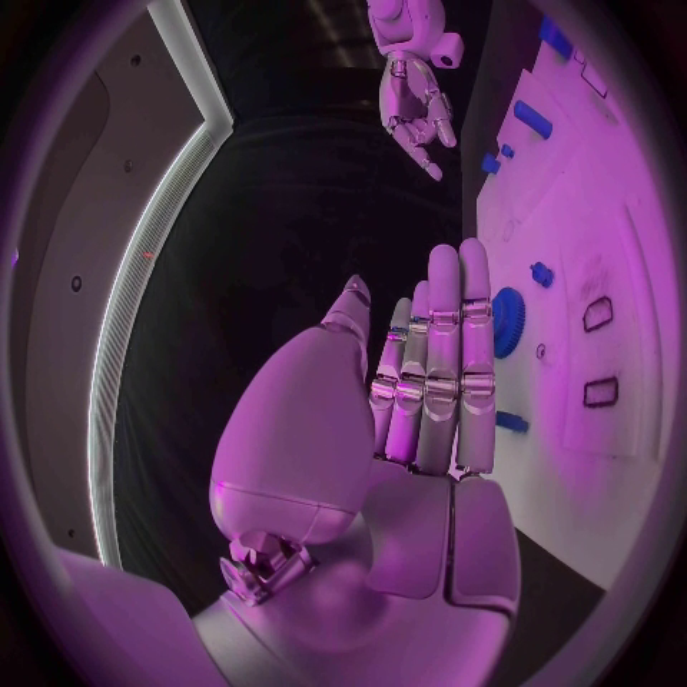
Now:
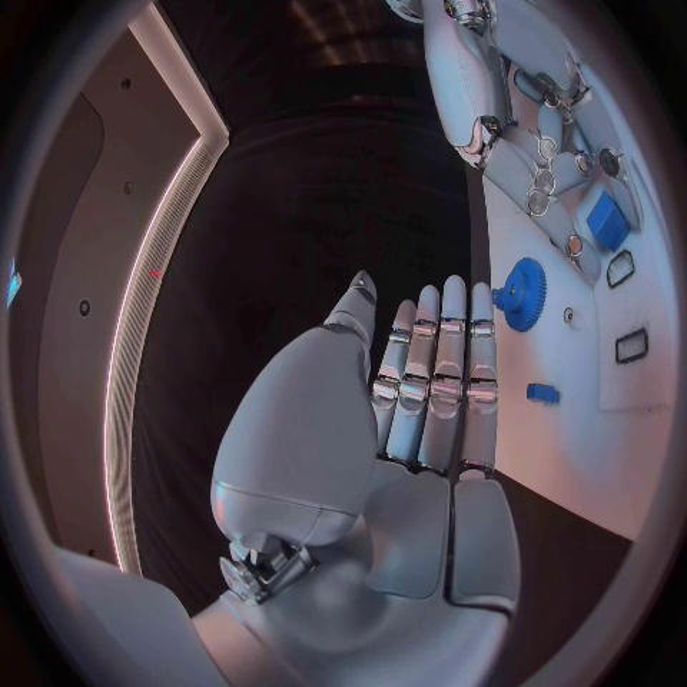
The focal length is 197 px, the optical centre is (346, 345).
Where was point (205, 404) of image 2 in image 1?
[191, 392]
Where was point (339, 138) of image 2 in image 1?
[342, 138]
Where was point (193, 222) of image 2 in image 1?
[191, 208]
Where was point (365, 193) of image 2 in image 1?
[363, 198]
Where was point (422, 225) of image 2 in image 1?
[417, 235]
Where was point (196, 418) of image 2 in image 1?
[182, 405]
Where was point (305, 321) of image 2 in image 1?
[293, 320]
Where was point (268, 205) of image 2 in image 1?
[265, 199]
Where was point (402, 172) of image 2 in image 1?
[402, 180]
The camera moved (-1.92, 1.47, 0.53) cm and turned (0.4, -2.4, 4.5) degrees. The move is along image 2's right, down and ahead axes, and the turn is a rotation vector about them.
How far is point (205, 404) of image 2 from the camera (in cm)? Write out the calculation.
Same point in image 1: (191, 392)
Lens distortion: too large to triangulate
Depth ≈ 71.2 cm
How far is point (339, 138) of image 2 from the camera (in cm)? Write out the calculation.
Same point in image 1: (342, 138)
Lens distortion: small
Without the rotation = (342, 138) rotated by (-0.4, 2.4, -4.5) degrees = (334, 142)
Disparity in x = 334 − 339 = -5 px, too small to triangulate
Depth ≈ 82.0 cm
